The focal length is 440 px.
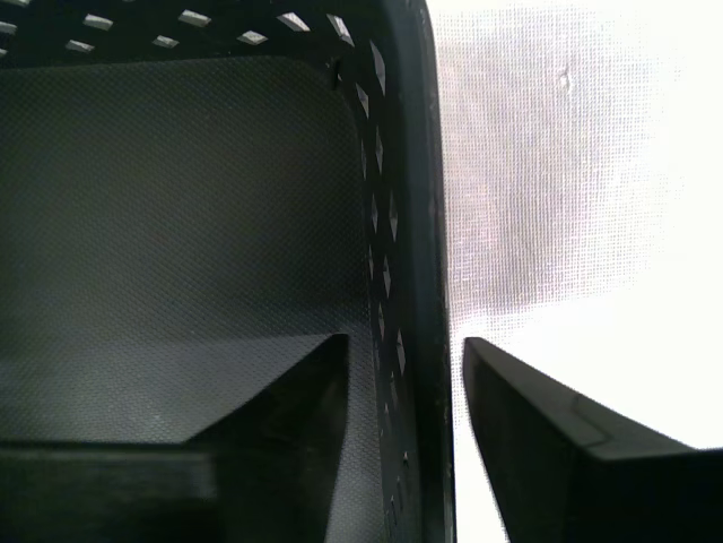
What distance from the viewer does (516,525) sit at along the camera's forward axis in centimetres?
7.5

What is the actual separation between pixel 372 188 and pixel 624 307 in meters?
0.084

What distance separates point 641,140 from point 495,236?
0.047 m

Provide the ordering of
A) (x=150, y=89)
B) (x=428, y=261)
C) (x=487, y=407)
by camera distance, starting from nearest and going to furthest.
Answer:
(x=428, y=261), (x=487, y=407), (x=150, y=89)

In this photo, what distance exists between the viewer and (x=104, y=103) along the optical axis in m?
0.107

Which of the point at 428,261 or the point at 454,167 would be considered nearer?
the point at 428,261

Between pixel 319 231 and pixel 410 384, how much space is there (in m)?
0.057

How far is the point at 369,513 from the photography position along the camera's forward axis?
0.130 meters

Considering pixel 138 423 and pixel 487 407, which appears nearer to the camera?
pixel 487 407

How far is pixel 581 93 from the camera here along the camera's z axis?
0.379 ft

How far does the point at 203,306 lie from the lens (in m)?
0.117

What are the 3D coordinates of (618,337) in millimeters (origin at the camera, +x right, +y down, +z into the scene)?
(73, 18, 128)

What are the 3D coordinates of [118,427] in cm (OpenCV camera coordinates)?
(-7.0, 4.2, 12.1)

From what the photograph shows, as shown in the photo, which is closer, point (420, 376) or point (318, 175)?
point (420, 376)

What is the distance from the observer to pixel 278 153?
0.367 feet

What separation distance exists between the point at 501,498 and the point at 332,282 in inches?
2.52

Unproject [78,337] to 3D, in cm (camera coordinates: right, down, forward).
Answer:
(-7.8, 1.7, 11.6)

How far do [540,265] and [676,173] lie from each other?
4.5 cm

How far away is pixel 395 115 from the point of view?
0.213 feet

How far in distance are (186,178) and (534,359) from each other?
0.107m

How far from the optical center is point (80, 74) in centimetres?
10.5

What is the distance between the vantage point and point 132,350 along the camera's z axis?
11.8 centimetres

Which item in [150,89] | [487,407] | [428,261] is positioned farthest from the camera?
[150,89]
